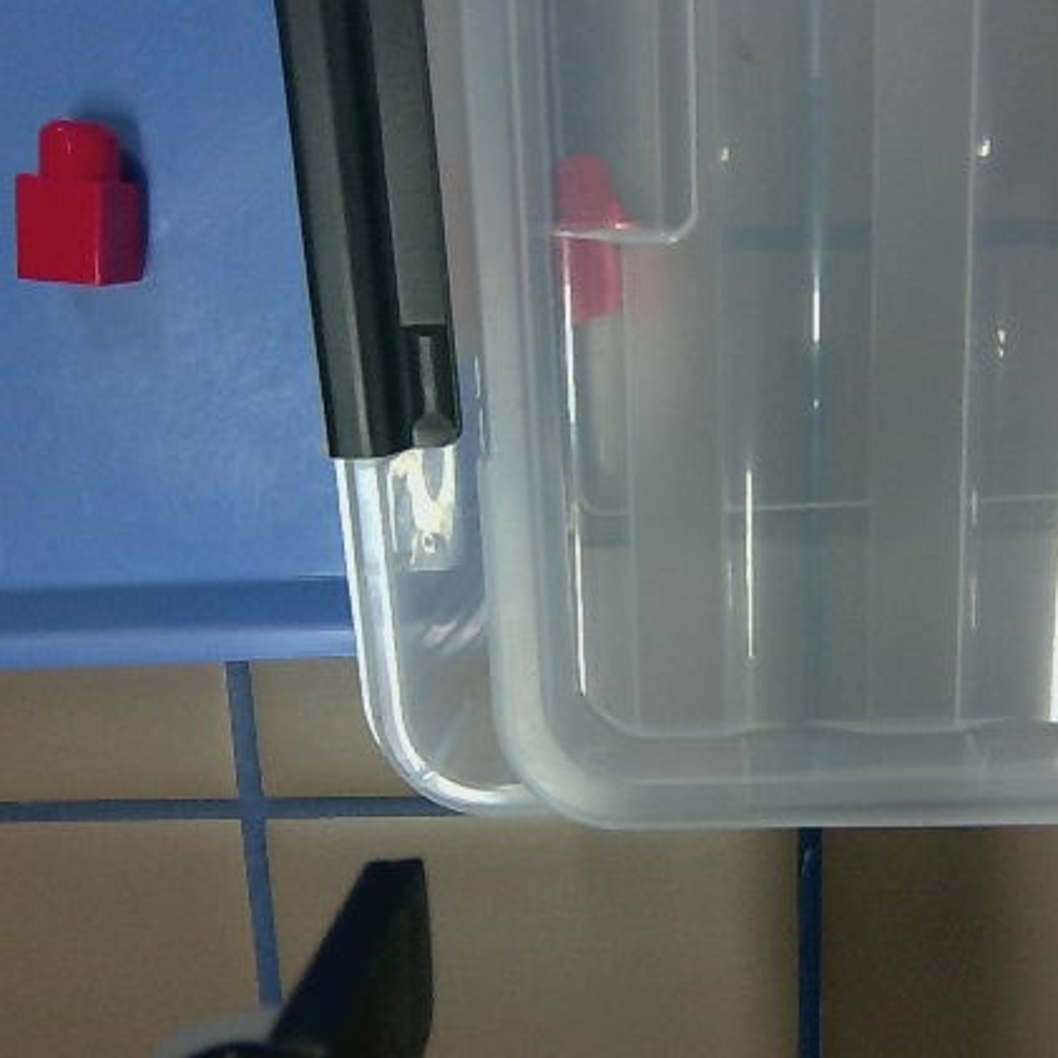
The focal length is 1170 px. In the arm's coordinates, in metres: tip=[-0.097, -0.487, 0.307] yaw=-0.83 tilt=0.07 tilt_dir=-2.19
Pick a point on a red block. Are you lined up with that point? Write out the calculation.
Red block: pixel (81, 217)
Spot straight below the gripper: (712, 464)
Gap right in the picture: about -0.227 m
Gap up in the picture: about 0.100 m
Picture right, in the arm's axes = (cos(yaw), sin(yaw)) = (cos(-0.83), sin(-0.83)) = (0.675, -0.738)
Picture up, in the arm's axes = (-sin(yaw), cos(yaw)) = (0.738, 0.675)
Move = gap right * picture right + gap up * picture up = -0.227 * (0.675, -0.738) + 0.100 * (0.738, 0.675) = (-0.079, 0.235) m
New position = tip + move = (-0.097, -0.487) + (-0.079, 0.235) = (-0.176, -0.252) m
Distance to move = sqrt((-0.079)^2 + 0.235^2) = 0.248 m
Lined up (within 0.02 m)? 0.248 >= 0.02, so no
